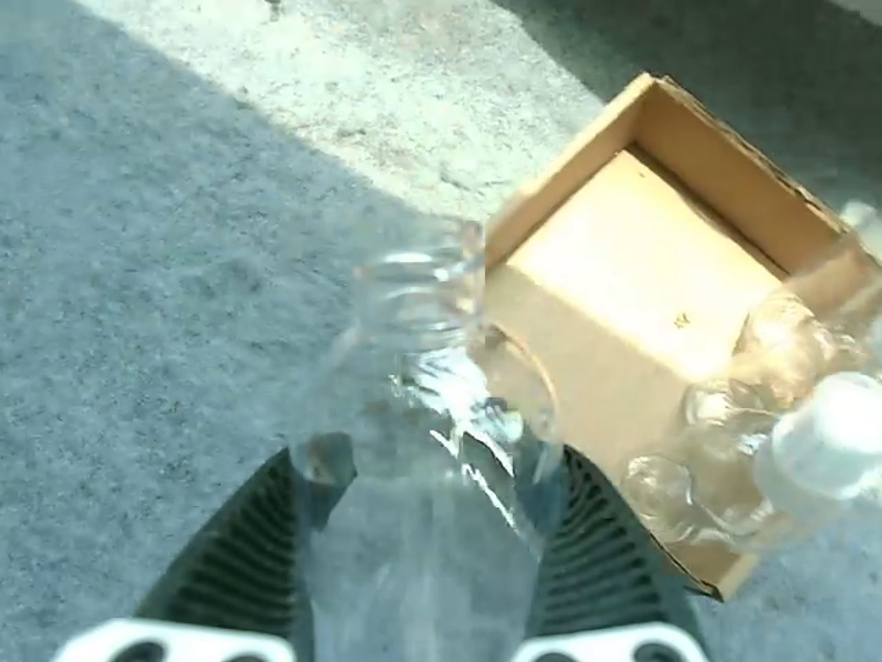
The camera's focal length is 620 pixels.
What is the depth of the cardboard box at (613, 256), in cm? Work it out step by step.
Real size ≈ 12.1 cm
Opposite edges: (527, 185), (731, 353)
Apparent size = sqrt((731 - 527)^2 + (353 - 185)^2) = 264 px
Distance from the camera = focal length * real size / apparent size = 620 * 12.1 / 264 = 28.4 cm
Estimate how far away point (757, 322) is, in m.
0.286
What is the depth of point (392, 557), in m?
0.102
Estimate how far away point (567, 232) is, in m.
0.294
